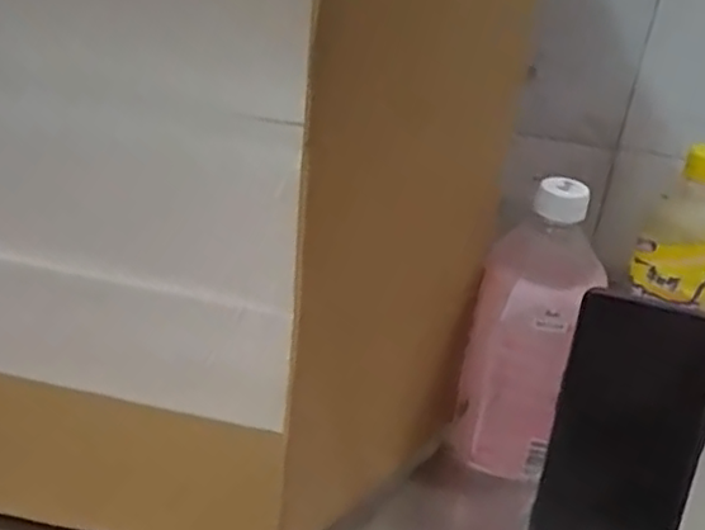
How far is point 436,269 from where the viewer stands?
0.410 m

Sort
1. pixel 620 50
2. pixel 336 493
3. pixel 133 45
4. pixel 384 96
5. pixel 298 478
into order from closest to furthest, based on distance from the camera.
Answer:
pixel 384 96
pixel 298 478
pixel 336 493
pixel 620 50
pixel 133 45

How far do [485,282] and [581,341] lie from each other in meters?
0.086

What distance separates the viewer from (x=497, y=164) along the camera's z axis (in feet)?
1.379

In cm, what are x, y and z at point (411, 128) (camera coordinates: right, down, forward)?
(2.8, -6.5, 35.2)

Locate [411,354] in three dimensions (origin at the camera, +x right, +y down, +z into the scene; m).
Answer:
(0.034, 0.052, 0.429)

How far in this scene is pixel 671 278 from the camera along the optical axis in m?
0.480

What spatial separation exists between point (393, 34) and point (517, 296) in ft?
0.628

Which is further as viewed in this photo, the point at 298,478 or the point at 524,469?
the point at 524,469

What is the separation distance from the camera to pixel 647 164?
2.136 feet

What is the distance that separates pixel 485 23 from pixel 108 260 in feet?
2.039

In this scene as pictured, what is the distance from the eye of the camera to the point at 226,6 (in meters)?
0.899

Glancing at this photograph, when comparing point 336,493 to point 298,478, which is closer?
point 298,478

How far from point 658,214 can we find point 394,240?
8.34 inches

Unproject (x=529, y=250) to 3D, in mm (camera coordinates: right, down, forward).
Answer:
(112, -9, 471)

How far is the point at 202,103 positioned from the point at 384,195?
2.046 feet

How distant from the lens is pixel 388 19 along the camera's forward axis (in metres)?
0.314

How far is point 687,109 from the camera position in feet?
2.051

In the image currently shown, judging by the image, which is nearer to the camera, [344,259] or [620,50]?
[344,259]

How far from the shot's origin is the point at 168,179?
2.993ft

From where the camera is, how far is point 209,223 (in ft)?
3.313

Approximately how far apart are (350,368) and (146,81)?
0.557 meters

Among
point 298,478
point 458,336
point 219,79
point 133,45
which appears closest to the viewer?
point 298,478
